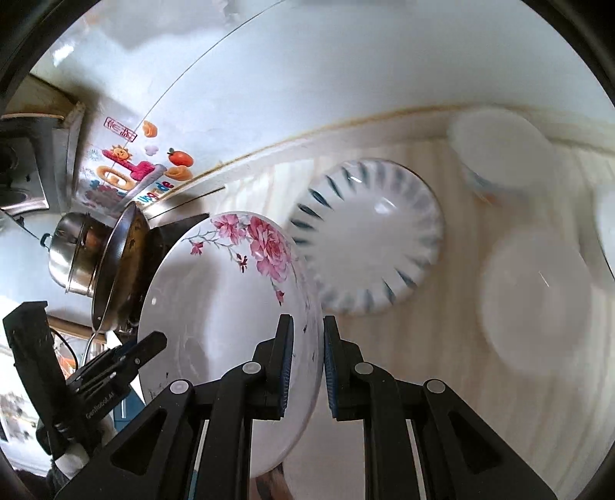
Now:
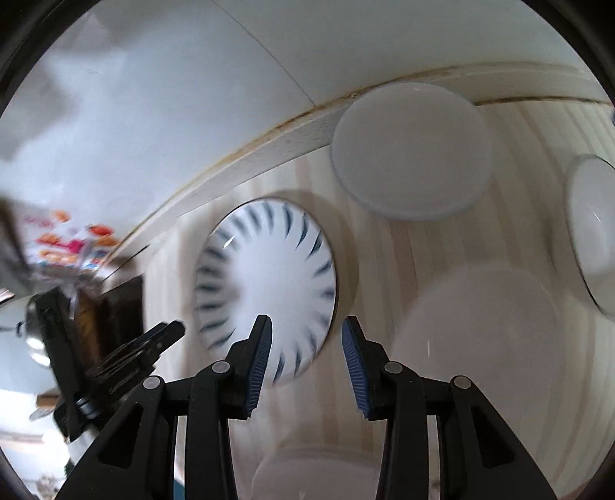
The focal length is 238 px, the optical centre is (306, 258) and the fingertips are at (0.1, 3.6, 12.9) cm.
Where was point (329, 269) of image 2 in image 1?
[430, 221]
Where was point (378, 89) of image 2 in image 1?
[480, 108]
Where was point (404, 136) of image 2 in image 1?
[496, 143]
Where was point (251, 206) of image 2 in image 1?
[366, 163]
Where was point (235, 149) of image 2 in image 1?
[358, 118]
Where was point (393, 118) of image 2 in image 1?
[489, 130]
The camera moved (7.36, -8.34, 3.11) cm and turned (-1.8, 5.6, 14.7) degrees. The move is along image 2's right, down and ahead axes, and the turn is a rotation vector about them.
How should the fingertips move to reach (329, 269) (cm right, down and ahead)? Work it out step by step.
Match in image 1: (430, 221)
Lens distortion: too large to triangulate
Depth ~ 20.6 cm
Right of the camera = (x - centre x) * depth / focal length = (329 - 306) * 20.6 / 238 = 2.0 cm
Down from the camera = (y - centre y) * depth / focal length = (269 - 258) * 20.6 / 238 = 1.0 cm
From the fingertips = (right, down, depth) - fingertips = (2.0, 1.0, 20.6) - (0.1, 3.6, 12.9) = (1.9, -2.6, 7.7) cm
Would closing now pinch that exact spot? no
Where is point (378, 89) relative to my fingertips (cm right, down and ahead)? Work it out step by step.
Match in image 1: (480, 108)
Lens distortion: too large to triangulate
Depth ~ 15.5 cm
Right of the camera ~ 6.0 cm
Down from the camera ~ -14.1 cm
From the fingertips = (right, down, depth) - fingertips = (6.0, -14.1, 15.5) - (0.1, 3.6, 12.9) = (5.9, -17.7, 2.6) cm
Would closing now pinch that exact spot? no
